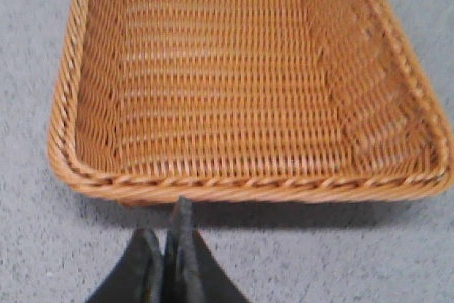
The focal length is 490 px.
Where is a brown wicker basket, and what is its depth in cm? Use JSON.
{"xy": [238, 66], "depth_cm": 40.9}
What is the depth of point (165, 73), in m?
0.401
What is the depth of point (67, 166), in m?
0.277
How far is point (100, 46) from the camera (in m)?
0.380
